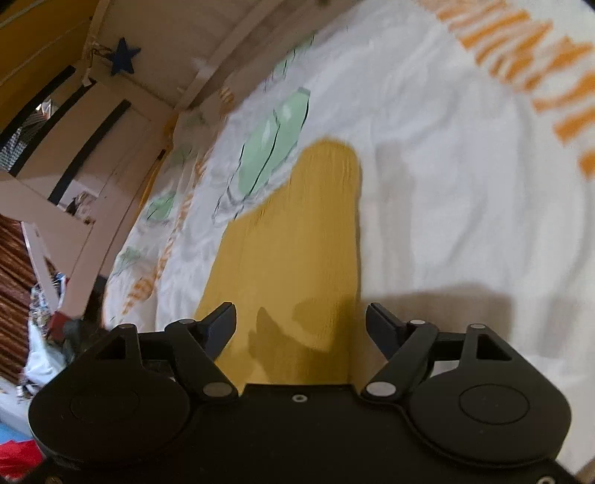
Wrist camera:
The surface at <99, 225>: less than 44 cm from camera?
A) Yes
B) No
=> B
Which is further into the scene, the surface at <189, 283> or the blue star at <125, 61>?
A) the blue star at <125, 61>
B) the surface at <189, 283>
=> A
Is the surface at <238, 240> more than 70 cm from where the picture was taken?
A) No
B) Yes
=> A
